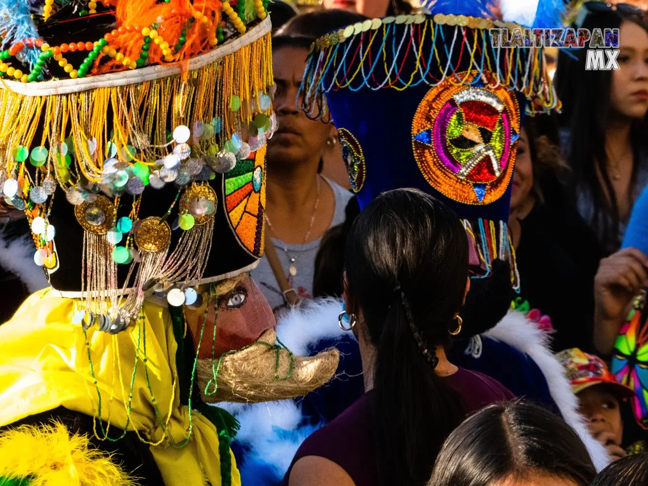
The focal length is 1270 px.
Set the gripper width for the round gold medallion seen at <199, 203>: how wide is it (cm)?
5.6 centimeters
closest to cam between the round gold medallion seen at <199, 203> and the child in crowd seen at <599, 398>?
The round gold medallion
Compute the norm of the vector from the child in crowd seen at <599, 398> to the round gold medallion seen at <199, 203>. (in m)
1.334 meters
